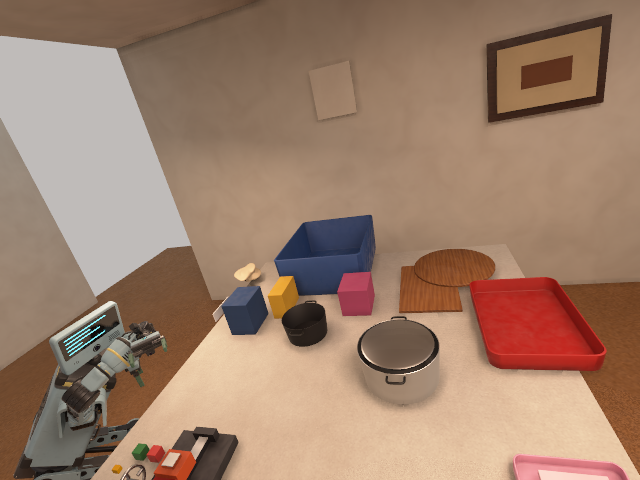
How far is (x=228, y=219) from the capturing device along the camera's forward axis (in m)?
3.71

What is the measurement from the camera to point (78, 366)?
1.60 m

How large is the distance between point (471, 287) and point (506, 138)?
1.51m

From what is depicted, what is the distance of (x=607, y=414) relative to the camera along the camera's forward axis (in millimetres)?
1968

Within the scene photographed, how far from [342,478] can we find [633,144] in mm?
3097

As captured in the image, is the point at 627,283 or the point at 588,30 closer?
the point at 588,30

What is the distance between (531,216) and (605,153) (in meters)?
0.68

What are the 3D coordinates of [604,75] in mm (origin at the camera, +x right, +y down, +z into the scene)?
(2017, -1166, 2395)

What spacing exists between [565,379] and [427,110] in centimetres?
217.6

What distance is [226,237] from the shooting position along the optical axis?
382.0 centimetres

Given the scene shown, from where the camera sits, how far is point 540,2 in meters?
2.35

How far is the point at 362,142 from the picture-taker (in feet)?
9.95

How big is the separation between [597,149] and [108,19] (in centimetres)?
381.1

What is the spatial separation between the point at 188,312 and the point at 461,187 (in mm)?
3343

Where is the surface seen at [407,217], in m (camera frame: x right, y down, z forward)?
(0.834, -0.214, 3.219)

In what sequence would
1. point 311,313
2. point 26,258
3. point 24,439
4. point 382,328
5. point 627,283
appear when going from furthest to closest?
point 26,258 → point 627,283 → point 24,439 → point 311,313 → point 382,328

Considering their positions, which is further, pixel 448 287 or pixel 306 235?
pixel 306 235

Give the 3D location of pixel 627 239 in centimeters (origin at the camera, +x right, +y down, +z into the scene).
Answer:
(258.5, -0.4, 284.1)

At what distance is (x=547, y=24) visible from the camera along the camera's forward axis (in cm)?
239.4

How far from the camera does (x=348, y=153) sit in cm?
310.3

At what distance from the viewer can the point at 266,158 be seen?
331.5cm

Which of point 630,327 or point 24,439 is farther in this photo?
point 24,439

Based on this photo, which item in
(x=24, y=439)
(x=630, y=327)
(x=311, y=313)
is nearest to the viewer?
(x=311, y=313)
